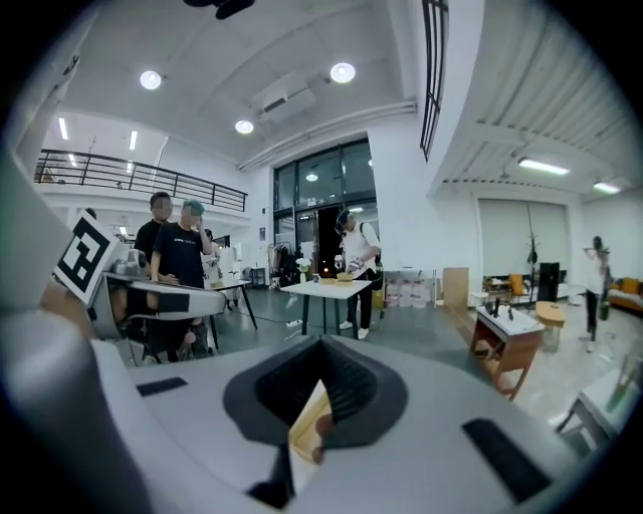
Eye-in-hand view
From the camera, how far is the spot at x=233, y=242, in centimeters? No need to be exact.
545 centimeters.
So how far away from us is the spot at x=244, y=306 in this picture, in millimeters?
2987 millimeters.
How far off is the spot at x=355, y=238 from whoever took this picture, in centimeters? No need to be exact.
178 centimeters.
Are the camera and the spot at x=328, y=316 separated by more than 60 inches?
Yes.
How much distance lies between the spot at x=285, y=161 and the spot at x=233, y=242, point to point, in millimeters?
3615 millimeters.
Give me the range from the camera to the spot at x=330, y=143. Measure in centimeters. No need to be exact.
386 centimeters.
